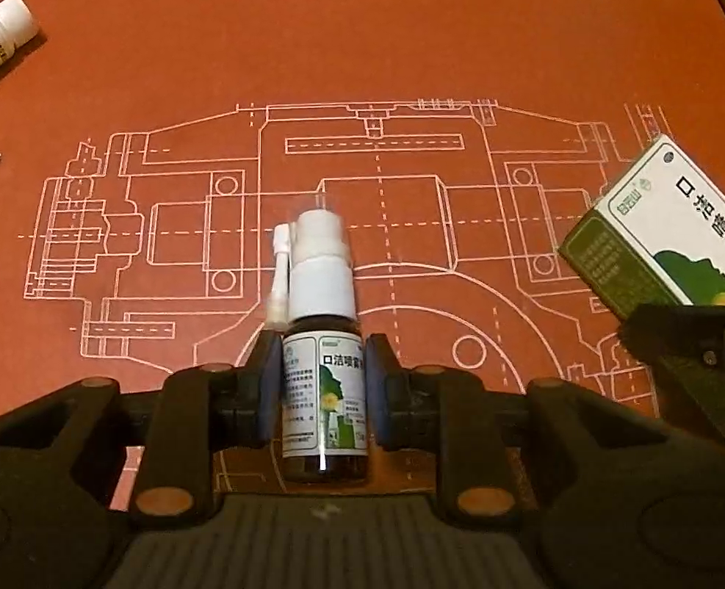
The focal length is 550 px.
What is the depth separation between the spot at pixel (148, 379) and the spot at pixel (136, 43), the farther of the two? A rough figure will do.
=> 46 mm
What is the depth separation between the spot at pixel (439, 317) and the spot at pixel (348, 12), the farther of the two? A rough figure will do.
=> 44 mm
What is the depth separation between the spot at pixel (629, 443) and the spot at pixel (2, 228), the farther of the two? A rough figure will do.
=> 100 mm
Find the real distance, not the image one, between the spot at pixel (136, 43) and the spot at pixel (20, 207). A rough figure will do.
=> 92 mm
Roughly how far is the spot at pixel (348, 12) from the spot at pixel (439, 317) in the actual scene? A rough figure will do.
=> 147 mm
Please report the distance between the lens and the spot at pixel (20, 207). A rough figure will do.
=> 183 mm
